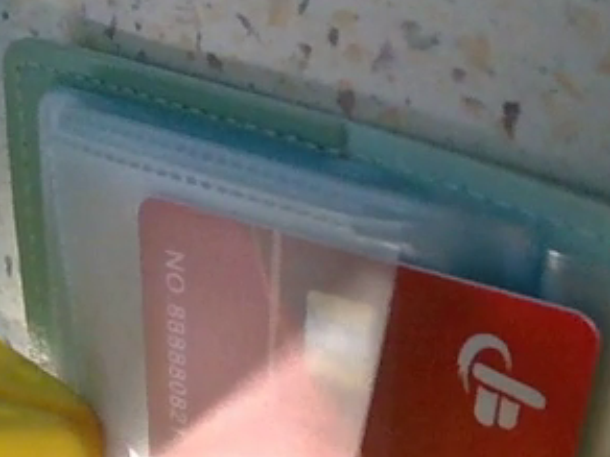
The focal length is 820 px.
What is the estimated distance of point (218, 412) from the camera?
11.1 cm

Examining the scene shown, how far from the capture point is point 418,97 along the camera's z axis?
3.45 inches

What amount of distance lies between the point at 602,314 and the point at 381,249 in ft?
0.076

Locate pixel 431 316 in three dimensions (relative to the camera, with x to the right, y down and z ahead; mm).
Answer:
(13, 9, 84)

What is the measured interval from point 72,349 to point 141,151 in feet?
0.139

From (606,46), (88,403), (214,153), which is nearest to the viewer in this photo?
(606,46)

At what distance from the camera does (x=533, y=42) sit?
0.078 metres

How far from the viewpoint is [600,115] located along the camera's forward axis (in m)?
0.076

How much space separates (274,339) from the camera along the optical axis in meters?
0.099

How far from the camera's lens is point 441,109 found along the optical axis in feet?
0.283

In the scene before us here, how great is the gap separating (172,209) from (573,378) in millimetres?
52

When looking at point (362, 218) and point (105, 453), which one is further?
point (105, 453)

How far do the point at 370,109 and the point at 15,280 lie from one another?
0.289 feet

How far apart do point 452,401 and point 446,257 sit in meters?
0.016

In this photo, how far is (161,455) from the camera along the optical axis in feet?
0.404

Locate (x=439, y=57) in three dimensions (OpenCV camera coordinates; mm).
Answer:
(14, -18, 85)

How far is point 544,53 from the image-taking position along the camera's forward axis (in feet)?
0.255

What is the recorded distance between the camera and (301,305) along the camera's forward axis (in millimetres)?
95

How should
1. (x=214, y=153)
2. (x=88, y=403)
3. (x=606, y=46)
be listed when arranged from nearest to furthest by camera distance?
(x=606, y=46) → (x=214, y=153) → (x=88, y=403)

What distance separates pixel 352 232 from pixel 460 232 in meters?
0.012

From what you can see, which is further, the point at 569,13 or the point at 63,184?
the point at 63,184

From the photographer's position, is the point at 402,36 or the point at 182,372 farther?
the point at 182,372

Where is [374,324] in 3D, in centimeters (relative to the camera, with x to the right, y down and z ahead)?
(0.8, 1.1, 8.9)
